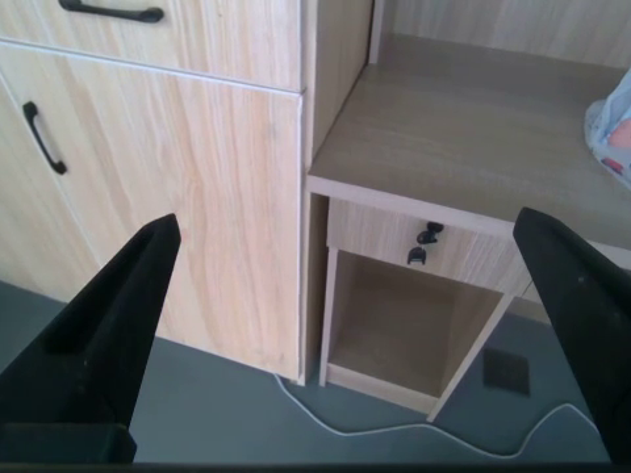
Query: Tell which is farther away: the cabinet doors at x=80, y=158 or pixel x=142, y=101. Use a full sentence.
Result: Between the cabinet doors at x=80, y=158 and pixel x=142, y=101, the greater distance from the camera belongs to the cabinet doors at x=80, y=158.
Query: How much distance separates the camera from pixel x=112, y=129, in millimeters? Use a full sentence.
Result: In this image, the depth of pixel x=112, y=129 is roughly 607 mm.
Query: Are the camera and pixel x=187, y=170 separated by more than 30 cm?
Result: Yep
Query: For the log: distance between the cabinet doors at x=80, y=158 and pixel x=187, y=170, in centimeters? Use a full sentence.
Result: The cabinet doors at x=80, y=158 and pixel x=187, y=170 sit about 19.7 cm from each other.
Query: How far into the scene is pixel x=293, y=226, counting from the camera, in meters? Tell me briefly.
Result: From the lens, pixel x=293, y=226 is about 0.640 m away.
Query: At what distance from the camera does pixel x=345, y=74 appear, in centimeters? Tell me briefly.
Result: Pixel x=345, y=74 sits 63.0 cm from the camera.
